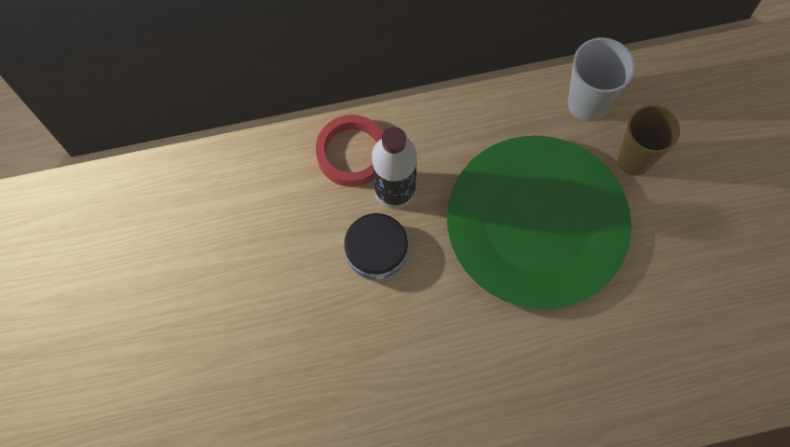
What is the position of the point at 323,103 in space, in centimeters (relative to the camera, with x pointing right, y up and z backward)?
(-16.1, 27.1, -204.4)

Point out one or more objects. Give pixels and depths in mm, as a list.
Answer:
- cup [649,135]: 1236 mm
- plate [538,222]: 1233 mm

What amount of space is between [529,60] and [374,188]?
0.964m

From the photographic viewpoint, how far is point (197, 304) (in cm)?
120.3

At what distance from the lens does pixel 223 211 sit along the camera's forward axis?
124.6 centimetres

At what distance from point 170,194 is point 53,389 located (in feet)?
0.983

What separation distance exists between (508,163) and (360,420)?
1.323ft

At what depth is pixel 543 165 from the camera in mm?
1256

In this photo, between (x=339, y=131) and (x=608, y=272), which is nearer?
(x=608, y=272)

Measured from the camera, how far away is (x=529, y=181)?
4.110ft

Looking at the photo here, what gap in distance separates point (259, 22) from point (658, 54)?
745 millimetres

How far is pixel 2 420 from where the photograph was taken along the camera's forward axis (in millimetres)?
1156

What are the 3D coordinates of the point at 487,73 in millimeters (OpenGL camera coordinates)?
(213, 346, -2077)

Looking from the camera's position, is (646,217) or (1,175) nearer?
(646,217)

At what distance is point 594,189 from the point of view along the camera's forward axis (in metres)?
1.241

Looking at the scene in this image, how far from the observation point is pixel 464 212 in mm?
1230

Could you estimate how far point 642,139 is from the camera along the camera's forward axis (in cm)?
125.1

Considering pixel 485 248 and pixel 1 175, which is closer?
pixel 485 248
